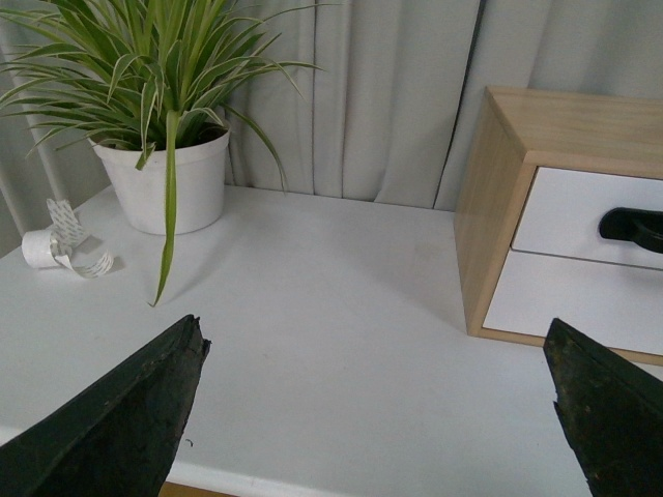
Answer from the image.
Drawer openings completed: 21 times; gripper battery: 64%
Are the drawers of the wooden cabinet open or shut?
The drawers are shut.
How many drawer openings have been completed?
21 times
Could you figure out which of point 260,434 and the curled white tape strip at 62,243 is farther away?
curled white tape strip at 62,243
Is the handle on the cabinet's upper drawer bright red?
No, the handle on the upper drawer is black.
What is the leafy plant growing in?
A white pot
